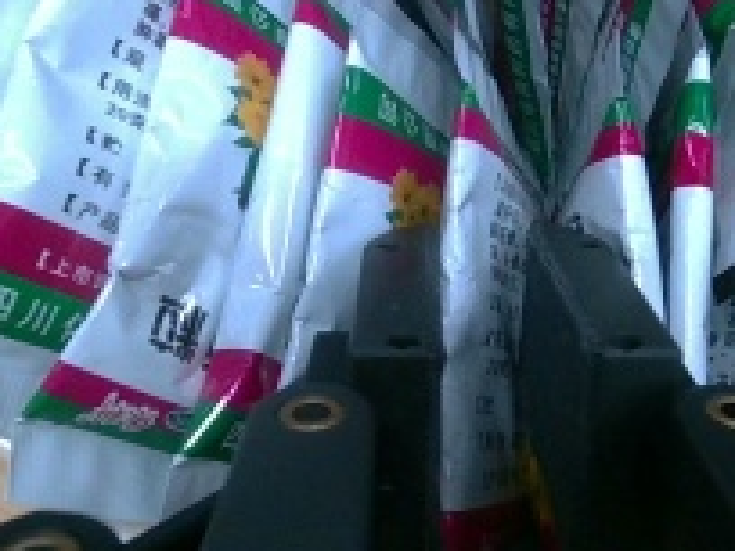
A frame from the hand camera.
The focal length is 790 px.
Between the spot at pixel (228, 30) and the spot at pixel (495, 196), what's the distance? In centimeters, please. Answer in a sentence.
The distance from the spot at pixel (228, 30) to the spot at pixel (495, 196) is 4.1 centimeters.
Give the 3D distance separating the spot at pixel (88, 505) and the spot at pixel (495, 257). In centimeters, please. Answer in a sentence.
The spot at pixel (88, 505) and the spot at pixel (495, 257) sit about 5.3 centimeters from each other.
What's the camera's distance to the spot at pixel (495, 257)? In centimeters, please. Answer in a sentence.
The photo places the spot at pixel (495, 257) at a depth of 8.7 centimeters.
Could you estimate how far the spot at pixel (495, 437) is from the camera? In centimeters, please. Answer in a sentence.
The z-distance from the camera to the spot at pixel (495, 437) is 8.3 centimeters.
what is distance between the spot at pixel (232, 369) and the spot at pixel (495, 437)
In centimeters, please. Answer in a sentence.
In the real scene, the spot at pixel (232, 369) and the spot at pixel (495, 437) are separated by 3.2 centimeters, point to point.
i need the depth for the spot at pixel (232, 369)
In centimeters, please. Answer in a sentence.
From the viewpoint of this photo, the spot at pixel (232, 369) is 9.4 centimeters away.
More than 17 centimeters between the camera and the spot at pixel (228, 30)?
Nope.
